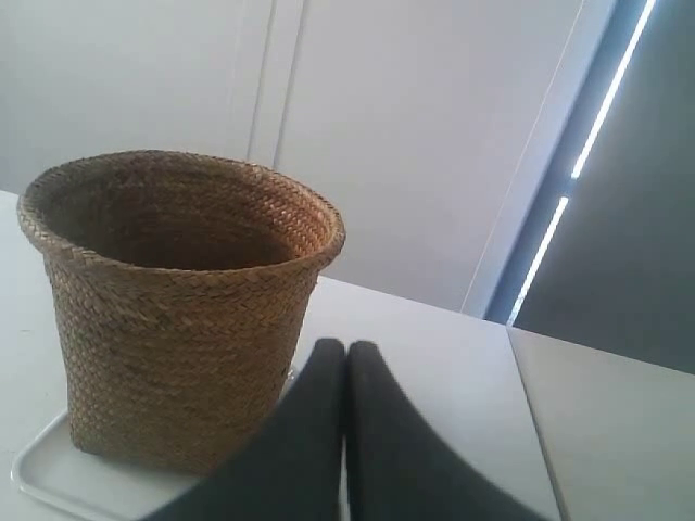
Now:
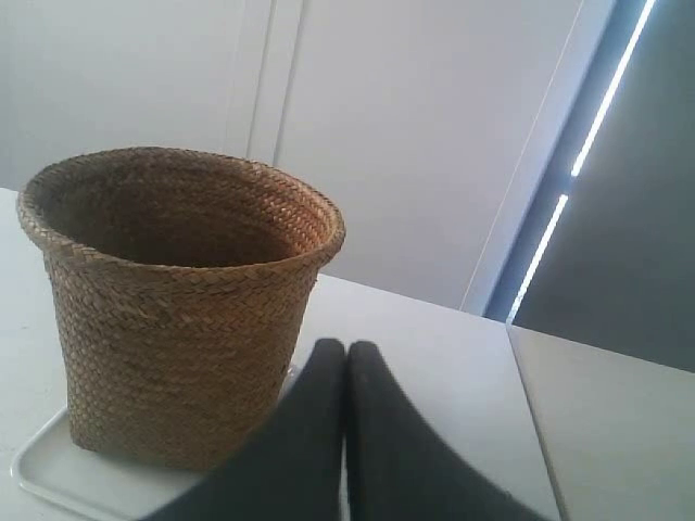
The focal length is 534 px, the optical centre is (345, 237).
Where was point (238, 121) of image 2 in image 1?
[238, 123]
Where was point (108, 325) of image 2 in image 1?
[107, 328]
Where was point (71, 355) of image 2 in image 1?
[71, 358]
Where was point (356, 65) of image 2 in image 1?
[356, 68]
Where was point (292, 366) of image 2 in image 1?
[292, 368]
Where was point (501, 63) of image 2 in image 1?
[501, 65]
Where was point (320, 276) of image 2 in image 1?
[321, 278]
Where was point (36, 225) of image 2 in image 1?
[36, 228]
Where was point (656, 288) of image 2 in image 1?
[657, 290]
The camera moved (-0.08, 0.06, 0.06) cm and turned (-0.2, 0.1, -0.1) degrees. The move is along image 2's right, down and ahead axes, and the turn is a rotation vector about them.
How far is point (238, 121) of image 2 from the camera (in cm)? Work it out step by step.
Match in image 1: (238, 123)
Lens distortion: small
With the camera's turn undone = (238, 123) rotated by (0.2, -0.1, 0.1) degrees = (237, 121)
Shift in x = 237 - 238 = -1 px, too small to triangulate
Estimated depth ≈ 122.5 cm
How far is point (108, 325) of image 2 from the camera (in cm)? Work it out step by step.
Match in image 1: (107, 328)
Lens distortion: small
With the camera's turn undone = (107, 328) rotated by (0.2, -0.1, 0.1) degrees = (106, 326)
Shift in x = 106 - 108 = -2 px, too small to triangulate
Estimated depth ≈ 40.1 cm
